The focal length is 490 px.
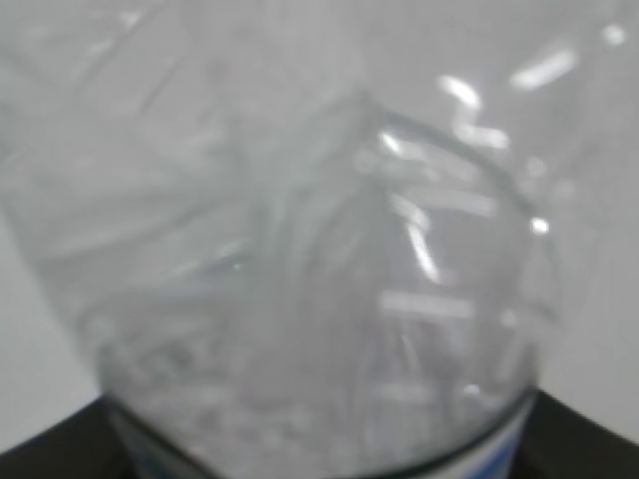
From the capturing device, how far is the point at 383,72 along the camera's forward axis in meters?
0.31

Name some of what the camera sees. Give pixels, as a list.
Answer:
- bottle [300,248]

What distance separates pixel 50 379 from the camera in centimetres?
31.1

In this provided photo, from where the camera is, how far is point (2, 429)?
0.28m

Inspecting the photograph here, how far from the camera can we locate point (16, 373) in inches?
11.50
